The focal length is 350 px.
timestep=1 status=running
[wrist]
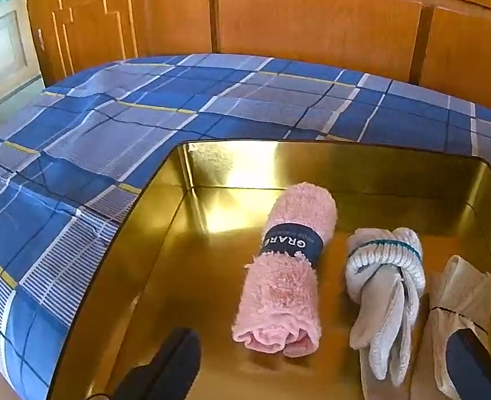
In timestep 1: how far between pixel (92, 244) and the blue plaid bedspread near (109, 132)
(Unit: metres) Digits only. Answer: 0.209
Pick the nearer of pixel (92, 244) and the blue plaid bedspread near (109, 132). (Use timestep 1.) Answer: pixel (92, 244)
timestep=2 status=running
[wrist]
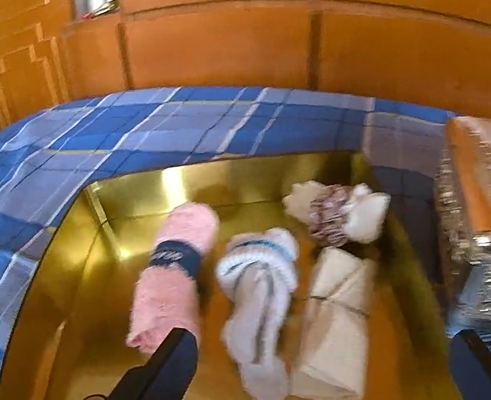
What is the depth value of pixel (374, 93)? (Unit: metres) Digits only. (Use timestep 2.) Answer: 0.541
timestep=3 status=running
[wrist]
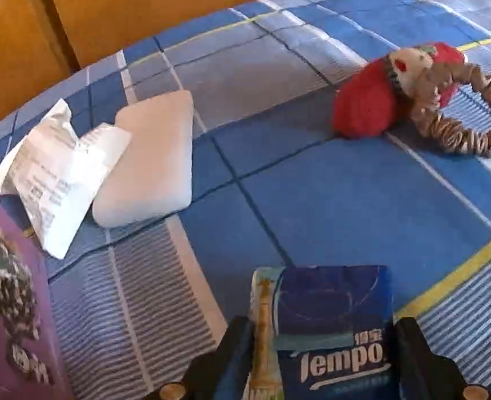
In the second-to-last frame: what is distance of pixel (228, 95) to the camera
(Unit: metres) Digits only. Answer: 0.564
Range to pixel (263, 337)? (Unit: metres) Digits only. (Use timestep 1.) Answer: 0.175
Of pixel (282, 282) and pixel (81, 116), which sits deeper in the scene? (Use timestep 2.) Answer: pixel (81, 116)
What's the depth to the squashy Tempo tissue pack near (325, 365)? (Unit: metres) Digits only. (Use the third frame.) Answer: 0.097
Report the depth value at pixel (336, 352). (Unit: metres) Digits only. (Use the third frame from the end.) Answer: 0.192
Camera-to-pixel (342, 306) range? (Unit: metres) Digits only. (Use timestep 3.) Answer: 0.108
